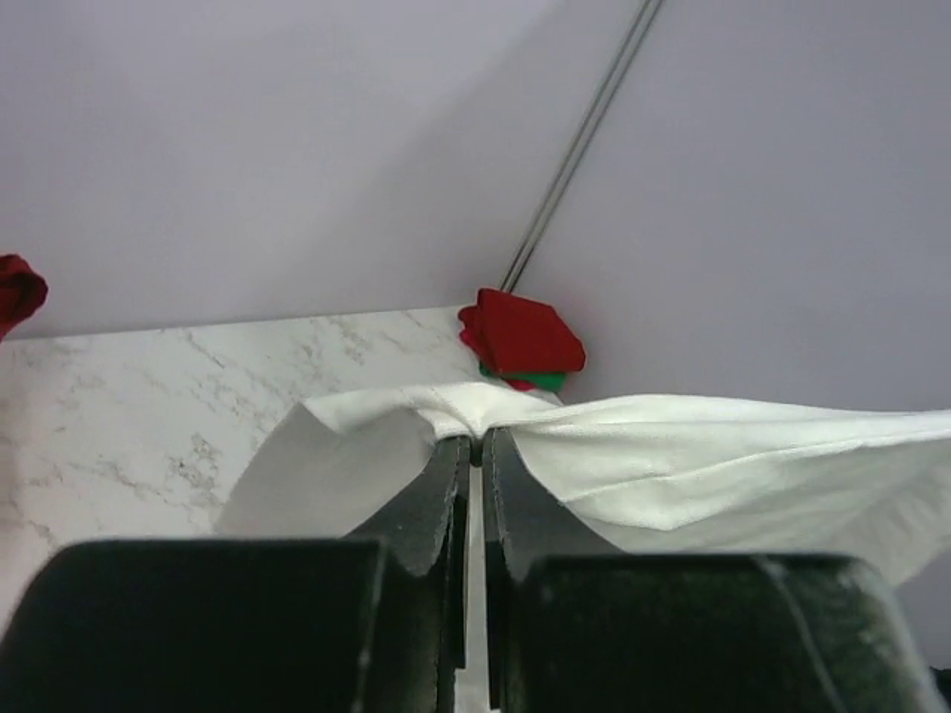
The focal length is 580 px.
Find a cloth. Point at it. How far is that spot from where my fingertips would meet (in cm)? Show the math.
Where the fingertips would meet: pixel (477, 432), depth: about 14.9 cm
Cloth: pixel (516, 334), depth: about 113.9 cm
Forward = object depth - fingertip depth = 113.9 - 14.9 = 99.0 cm
Right of the fingertips: about 6.5 cm
Down from the fingertips: about -6.6 cm
Straight-line distance = sqrt(forward^2 + right^2 + down^2) = sqrt(99.0^2 + 6.5^2 + (-6.6)^2) = 99.4 cm
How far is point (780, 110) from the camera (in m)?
0.861
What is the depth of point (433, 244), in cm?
112.0
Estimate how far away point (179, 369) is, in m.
0.852
